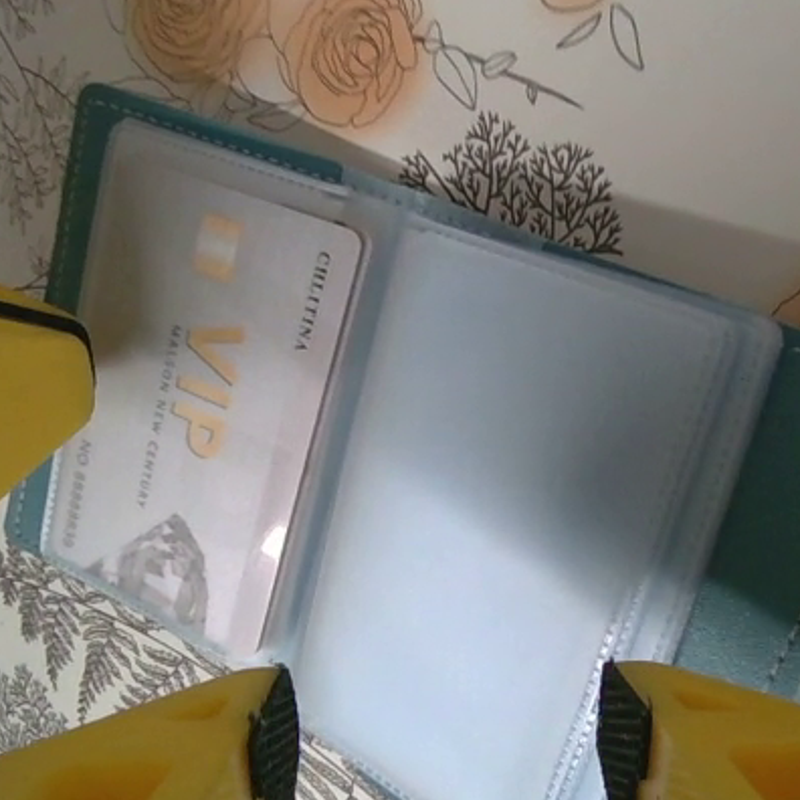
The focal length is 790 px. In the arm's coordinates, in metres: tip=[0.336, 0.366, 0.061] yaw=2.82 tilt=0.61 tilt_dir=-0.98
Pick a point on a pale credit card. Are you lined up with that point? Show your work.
Pale credit card: at (217, 287)
Going straight down, the gripper lands at: (550, 612)
Gap right in the picture ~ -0.064 m
Gap up in the picture ~ 0.053 m
Picture right, in the arm's axes = (cos(yaw), sin(yaw)) = (cos(2.82), sin(2.82)) = (-0.949, 0.316)
Picture up, in the arm's axes = (-sin(yaw), cos(yaw)) = (-0.316, -0.949)
Move = gap right * picture right + gap up * picture up = -0.064 * (-0.949, 0.316) + 0.053 * (-0.316, -0.949) = (0.044, -0.071) m
Goal = tip + move = (0.336, 0.366) + (0.044, -0.071) = (0.380, 0.295) m
Length of the move = sqrt(0.044**2 + (-0.071)**2) = 0.084 m
Lined up (within 0.02 m)? 0.084 >= 0.02, so no
